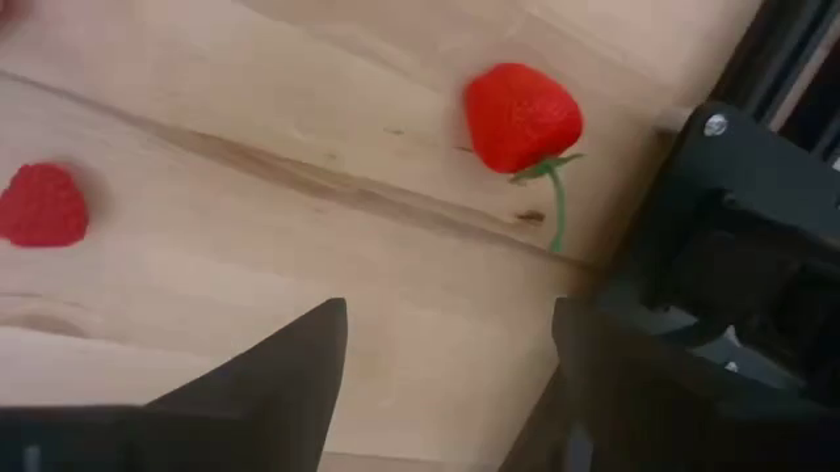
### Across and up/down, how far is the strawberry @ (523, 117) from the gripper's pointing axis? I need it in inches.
right by 1.1 inches, up by 1.7 inches

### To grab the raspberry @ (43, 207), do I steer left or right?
left

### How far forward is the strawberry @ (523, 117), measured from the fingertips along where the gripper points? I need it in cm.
roughly 6.0 centimeters

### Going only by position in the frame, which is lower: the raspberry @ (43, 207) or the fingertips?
the fingertips

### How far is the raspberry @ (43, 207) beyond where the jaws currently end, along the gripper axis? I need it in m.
roughly 0.037 meters

